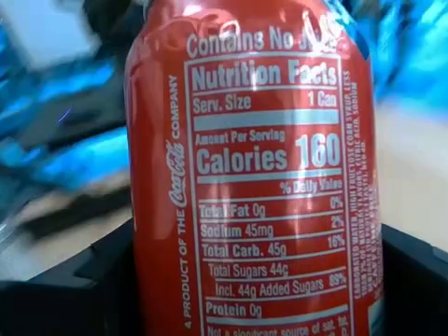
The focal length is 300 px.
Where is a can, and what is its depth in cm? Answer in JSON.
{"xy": [251, 105], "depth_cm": 5.8}
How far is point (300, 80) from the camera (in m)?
0.06
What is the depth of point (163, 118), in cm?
6.1
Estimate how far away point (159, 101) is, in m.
0.06
